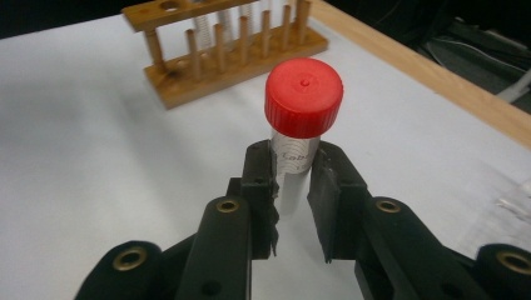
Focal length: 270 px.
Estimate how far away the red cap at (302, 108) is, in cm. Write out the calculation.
Real size ≈ 2.0 cm
Opposite edges: (299, 137), (308, 58)
Size in the image = √((308 − 299)² + (137 − 58)²) = 80 px
Distance = focal length × real size ÷ size in the image = 270 × 2.0 ÷ 80 = 6.8 cm
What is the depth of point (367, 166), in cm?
26.3
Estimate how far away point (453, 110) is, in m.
0.319
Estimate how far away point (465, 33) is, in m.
1.691
